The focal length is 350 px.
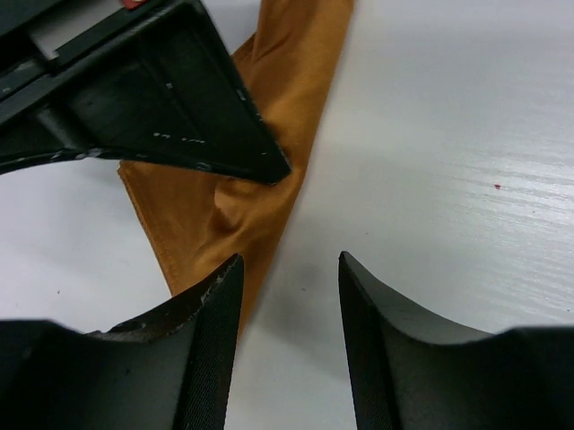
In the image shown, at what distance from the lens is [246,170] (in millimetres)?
157

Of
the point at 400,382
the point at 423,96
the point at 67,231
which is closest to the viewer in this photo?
the point at 400,382

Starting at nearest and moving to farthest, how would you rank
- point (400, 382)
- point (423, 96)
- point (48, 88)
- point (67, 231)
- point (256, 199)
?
1. point (400, 382)
2. point (48, 88)
3. point (423, 96)
4. point (256, 199)
5. point (67, 231)

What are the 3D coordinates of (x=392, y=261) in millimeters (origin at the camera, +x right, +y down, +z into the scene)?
(46, 20, 160)

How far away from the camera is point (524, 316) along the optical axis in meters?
0.137

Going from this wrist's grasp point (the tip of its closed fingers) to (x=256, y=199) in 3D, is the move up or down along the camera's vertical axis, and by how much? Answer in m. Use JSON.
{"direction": "up", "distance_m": 0.027}

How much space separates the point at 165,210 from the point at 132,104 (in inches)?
4.05

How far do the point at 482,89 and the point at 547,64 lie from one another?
0.079 ft

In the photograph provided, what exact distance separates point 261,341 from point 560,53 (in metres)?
0.186

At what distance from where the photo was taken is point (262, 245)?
0.183 metres

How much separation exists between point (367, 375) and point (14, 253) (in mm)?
317

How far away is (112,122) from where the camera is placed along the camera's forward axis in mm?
123

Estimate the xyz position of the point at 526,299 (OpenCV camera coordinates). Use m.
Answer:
(0.092, 0.033, 0.137)

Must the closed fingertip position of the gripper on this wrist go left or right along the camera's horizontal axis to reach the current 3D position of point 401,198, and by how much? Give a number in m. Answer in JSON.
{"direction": "right", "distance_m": 0.052}

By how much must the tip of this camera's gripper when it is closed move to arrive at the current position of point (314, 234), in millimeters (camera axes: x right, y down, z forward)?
(13, -10, 27)

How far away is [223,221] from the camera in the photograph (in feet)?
0.617

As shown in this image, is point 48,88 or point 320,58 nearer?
point 48,88

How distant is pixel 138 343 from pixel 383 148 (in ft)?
0.460

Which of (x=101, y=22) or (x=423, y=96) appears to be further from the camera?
(x=423, y=96)

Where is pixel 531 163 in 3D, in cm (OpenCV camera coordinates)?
(9.6, -2.1, 14.0)

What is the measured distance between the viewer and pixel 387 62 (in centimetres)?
16.7

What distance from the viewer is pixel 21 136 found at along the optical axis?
0.364 ft

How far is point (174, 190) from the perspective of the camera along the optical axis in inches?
8.46

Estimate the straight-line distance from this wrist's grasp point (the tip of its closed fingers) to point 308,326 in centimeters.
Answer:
4.5

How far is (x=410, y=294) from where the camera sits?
155 millimetres

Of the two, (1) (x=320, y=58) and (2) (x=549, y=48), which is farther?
(1) (x=320, y=58)

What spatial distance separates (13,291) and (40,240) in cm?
5.3
